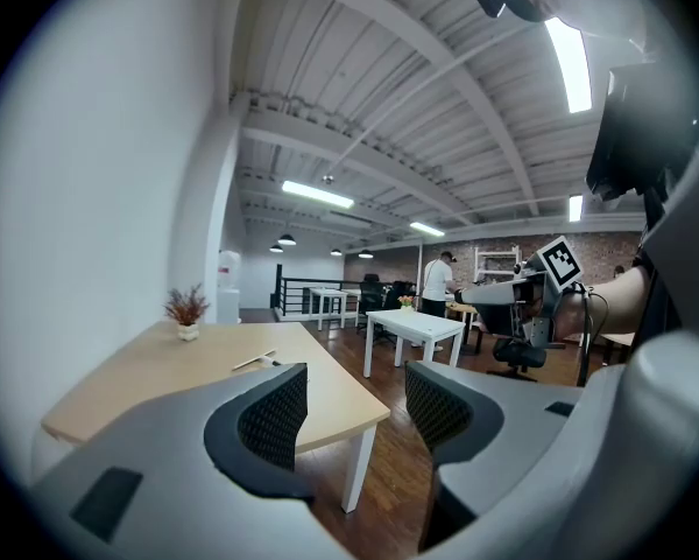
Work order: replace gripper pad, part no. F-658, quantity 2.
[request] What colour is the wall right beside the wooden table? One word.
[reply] White.
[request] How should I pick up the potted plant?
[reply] Gently, by its pot.
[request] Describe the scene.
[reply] A wide-angle view shows an open workspace with a wooden floor, white ceiling beams and a brick wall at the back. A light wood table stands in front of the gripper, with white tables and dark chairs further away. A person in a white top stands in the background near some equipment.
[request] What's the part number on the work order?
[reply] The part number is F-658.
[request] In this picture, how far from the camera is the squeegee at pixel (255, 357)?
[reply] The squeegee at pixel (255, 357) has a depth from the camera of 0.68 m.
